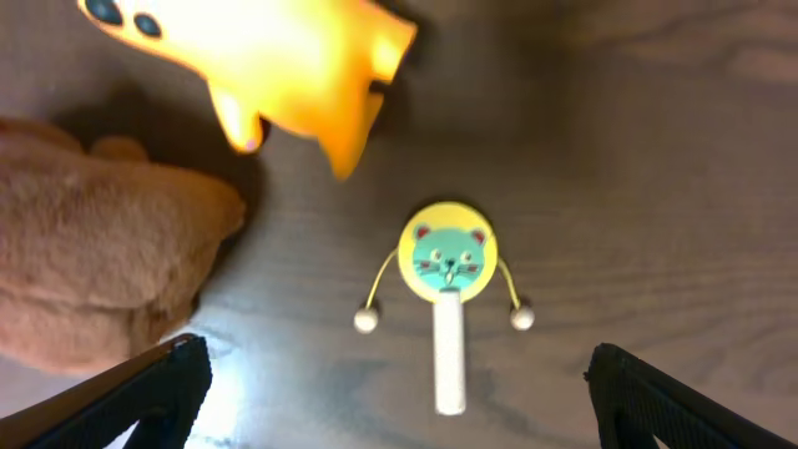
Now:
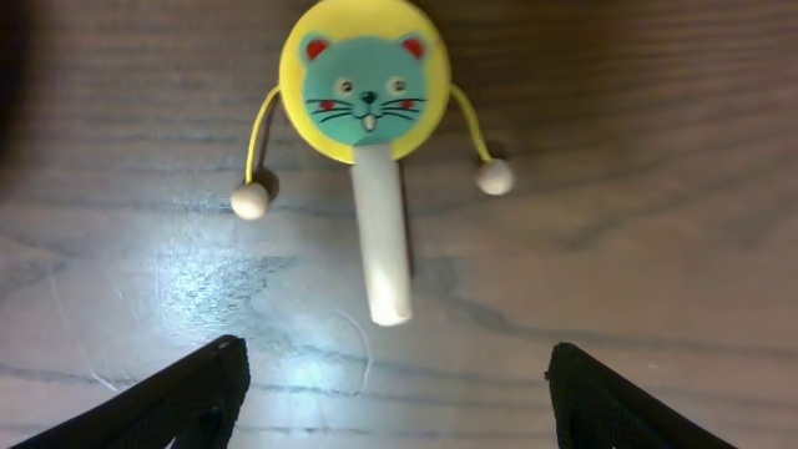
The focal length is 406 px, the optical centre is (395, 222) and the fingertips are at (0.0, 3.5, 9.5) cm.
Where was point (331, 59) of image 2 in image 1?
[430, 238]
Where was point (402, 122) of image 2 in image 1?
[468, 279]
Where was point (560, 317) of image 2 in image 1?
[567, 424]
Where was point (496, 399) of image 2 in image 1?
out of view
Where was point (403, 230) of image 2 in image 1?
[463, 348]
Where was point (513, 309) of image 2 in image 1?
[533, 414]
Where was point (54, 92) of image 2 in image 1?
[261, 242]
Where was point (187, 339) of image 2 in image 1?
[299, 418]
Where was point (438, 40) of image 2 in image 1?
[492, 233]
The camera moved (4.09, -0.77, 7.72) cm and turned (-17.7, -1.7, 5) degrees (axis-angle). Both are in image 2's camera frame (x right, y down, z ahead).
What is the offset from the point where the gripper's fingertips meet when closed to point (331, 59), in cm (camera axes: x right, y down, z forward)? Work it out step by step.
In image 1: (430, 238)
Lens distortion: small
With the camera's turn undone = (430, 238) rotated by (17.7, 1.7, -5) degrees = (439, 106)
Disparity in x = 439 - 331 = 108 px
Pixels from centre = 439 - 395 = 44 px
Depth = (focal length * move right - pixels from centre * move ahead) / disparity = (406 * 4.09 - 44 * 7.72) / 108 = (1660.54 - 339.68) / 108 = 1320.86 / 108 = 12.2 cm
Right of the camera = (x - centre x) * depth / focal length = (331 - 395) * 12.2 / 406 = -1.9 cm
Down from the camera = (y - centre y) * depth / focal length = (59 - 222) * 12.2 / 406 = -4.9 cm
Offset = (right, down, depth) - fingertips = (-1.9, -4.9, 12.2) - (0.0, 3.5, 9.5) = (-1.9, -8.4, 2.7) cm
Would closing now pinch that exact spot? no
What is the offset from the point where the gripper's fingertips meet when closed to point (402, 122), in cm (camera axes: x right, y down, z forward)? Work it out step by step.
In image 1: (468, 279)
Lens distortion: small
With the camera's turn undone = (468, 279) rotated by (17.7, 1.7, -5) degrees = (480, 145)
Disparity in x = 480 - 402 = 78 px
Pixels from centre = 480 - 395 = 85 px
Depth = (focal length * move right - pixels from centre * move ahead) / disparity = (406 * 4.09 - 85 * 7.72) / 78 = (1660.54 - 656.2) / 78 = 1004.34 / 78 = 12.9 cm
Right of the camera = (x - centre x) * depth / focal length = (402 - 395) * 12.9 / 406 = 0.2 cm
Down from the camera = (y - centre y) * depth / focal length = (122 - 222) * 12.9 / 406 = -3.2 cm
Offset = (right, down, depth) - fingertips = (0.2, -3.2, 12.9) - (0.0, 3.5, 9.5) = (0.2, -6.7, 3.4) cm
Would closing now pinch that exact spot? no
